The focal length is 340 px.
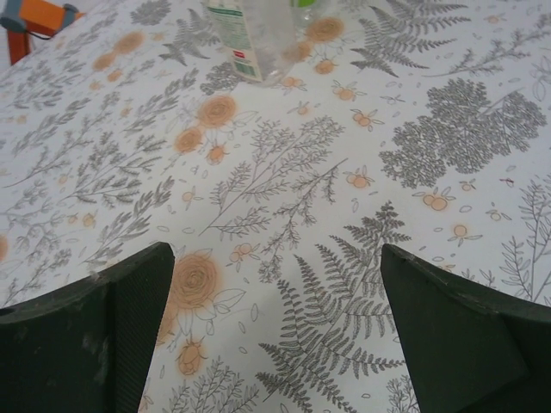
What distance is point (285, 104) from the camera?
0.325 metres

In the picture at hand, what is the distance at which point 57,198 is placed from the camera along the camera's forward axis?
0.337 meters

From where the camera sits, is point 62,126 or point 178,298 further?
point 62,126

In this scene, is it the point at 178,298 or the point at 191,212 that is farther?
the point at 191,212

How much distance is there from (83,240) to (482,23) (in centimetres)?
42.3

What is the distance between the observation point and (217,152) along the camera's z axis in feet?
1.040

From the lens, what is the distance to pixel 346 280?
0.782ft

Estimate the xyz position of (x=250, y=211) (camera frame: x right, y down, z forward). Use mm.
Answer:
(-18, 3, 281)

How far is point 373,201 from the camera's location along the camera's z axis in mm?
260

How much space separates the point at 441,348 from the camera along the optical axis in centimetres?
9.3

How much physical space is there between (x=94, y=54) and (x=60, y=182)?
0.198m

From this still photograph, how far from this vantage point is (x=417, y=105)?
0.952 feet

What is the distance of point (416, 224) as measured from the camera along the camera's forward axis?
9.66 inches

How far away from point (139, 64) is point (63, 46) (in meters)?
0.151

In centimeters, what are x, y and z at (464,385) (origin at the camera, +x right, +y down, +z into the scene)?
(4.7, 4.3, 8.1)

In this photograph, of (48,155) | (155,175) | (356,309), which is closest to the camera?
(356,309)

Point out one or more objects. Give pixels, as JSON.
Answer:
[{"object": "clear bottle", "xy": [250, 34]}]

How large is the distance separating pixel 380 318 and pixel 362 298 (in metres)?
0.017
